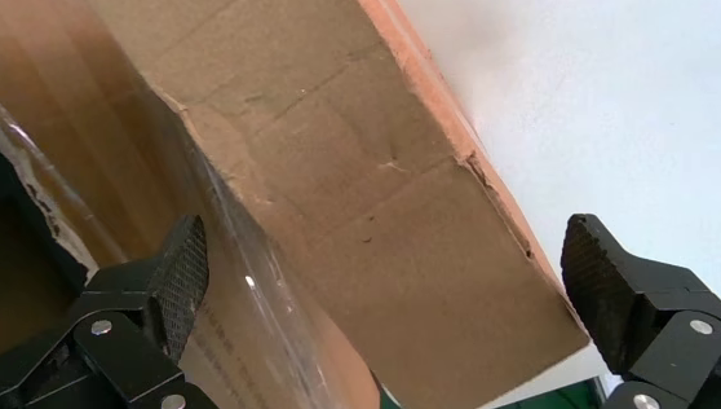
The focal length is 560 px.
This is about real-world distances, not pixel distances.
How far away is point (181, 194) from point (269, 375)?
0.361 feet

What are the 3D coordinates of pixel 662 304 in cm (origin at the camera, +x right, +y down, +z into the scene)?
(6.1, 2.0, 11.6)

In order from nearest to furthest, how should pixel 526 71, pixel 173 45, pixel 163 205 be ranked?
pixel 173 45
pixel 163 205
pixel 526 71

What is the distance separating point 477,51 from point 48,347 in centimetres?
31.7

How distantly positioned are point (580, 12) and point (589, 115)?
0.223 ft

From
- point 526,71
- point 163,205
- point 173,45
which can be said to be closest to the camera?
point 173,45

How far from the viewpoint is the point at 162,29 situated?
12.1 centimetres

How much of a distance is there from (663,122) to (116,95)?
13.32 inches

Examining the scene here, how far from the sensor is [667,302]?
0.116 m

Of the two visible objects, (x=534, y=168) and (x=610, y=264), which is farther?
(x=534, y=168)

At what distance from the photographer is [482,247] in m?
0.139

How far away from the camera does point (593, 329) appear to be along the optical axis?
0.459 feet

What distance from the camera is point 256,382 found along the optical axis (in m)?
0.287

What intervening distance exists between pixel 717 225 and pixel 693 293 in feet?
1.143

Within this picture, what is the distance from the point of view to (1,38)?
188mm

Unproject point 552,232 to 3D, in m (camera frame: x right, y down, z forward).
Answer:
(0.140, 0.020, 0.418)

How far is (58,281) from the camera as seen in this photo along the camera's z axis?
0.519 m

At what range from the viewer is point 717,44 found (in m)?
0.359

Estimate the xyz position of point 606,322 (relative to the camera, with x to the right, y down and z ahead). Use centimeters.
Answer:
(5.7, 2.8, 13.3)

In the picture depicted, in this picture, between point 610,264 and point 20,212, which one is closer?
point 610,264

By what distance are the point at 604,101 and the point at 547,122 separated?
0.038 meters

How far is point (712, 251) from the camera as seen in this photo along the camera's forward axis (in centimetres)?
42.2

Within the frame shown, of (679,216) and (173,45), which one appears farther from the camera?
(679,216)
